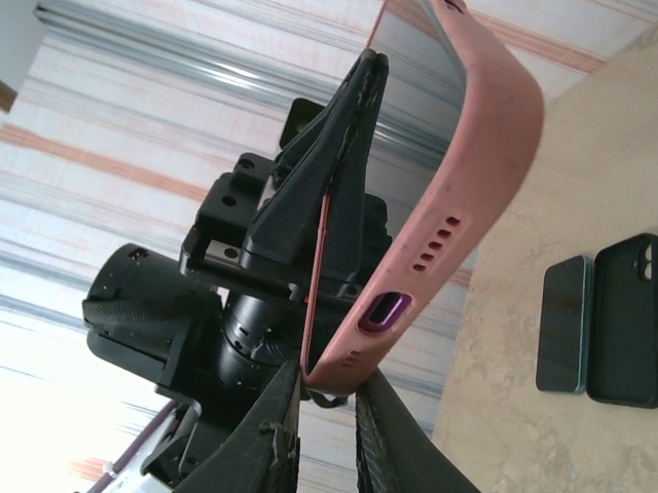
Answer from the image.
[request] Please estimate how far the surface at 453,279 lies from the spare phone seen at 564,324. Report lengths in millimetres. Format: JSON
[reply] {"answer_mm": 370}
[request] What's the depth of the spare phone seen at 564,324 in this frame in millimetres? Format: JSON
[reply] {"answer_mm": 430}
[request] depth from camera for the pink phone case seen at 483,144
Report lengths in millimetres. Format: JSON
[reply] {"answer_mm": 53}
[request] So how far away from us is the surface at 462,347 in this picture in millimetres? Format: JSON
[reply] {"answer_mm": 684}
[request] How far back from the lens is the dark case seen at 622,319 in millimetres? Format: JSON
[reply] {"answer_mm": 365}
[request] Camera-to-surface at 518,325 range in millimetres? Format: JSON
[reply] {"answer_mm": 535}
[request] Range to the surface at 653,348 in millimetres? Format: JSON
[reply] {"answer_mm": 326}
